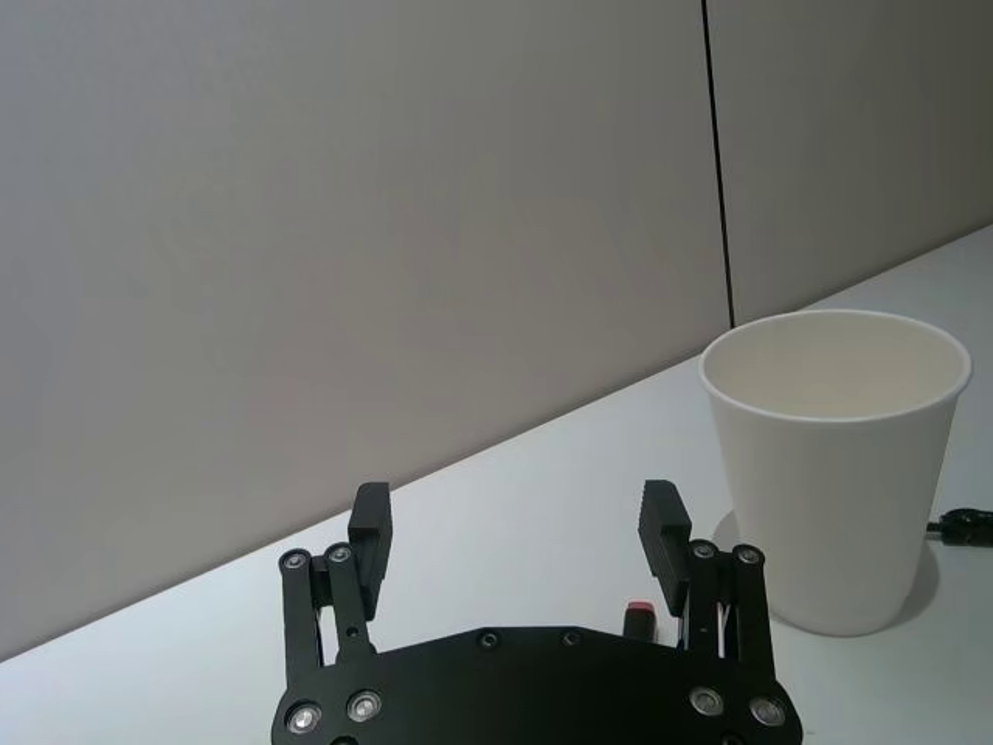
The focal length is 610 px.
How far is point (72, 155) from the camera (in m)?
0.298
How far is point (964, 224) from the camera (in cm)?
58.5
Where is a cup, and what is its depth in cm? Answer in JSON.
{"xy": [832, 402], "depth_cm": 26.4}
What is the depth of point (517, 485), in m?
0.392
